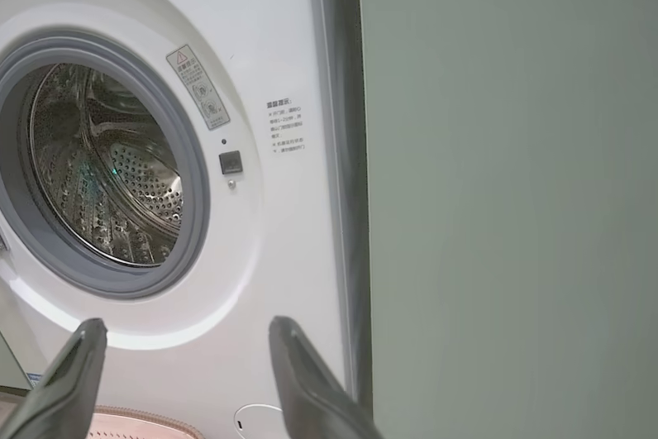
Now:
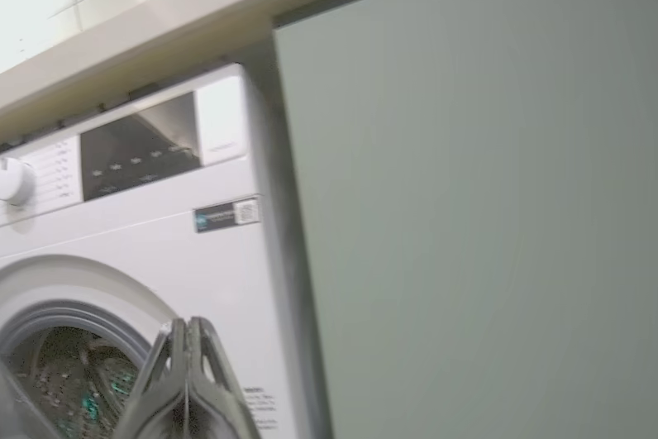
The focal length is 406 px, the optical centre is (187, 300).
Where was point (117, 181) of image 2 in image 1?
out of view
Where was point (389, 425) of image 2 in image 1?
[434, 133]
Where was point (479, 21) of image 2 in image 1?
out of view
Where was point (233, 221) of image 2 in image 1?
out of view
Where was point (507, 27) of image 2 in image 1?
out of view
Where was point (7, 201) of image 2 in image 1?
out of view
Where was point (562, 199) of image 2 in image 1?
out of view
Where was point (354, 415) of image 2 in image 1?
[394, 125]
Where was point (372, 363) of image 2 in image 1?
[425, 53]
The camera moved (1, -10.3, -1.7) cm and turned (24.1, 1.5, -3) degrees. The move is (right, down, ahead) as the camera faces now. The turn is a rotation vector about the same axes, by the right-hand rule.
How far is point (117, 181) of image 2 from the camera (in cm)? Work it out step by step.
Match in image 1: out of view, so can't triangulate
Depth ≈ 46.6 cm
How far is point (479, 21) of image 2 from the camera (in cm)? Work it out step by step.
Match in image 1: out of view, so can't triangulate
Depth ≈ 31.9 cm
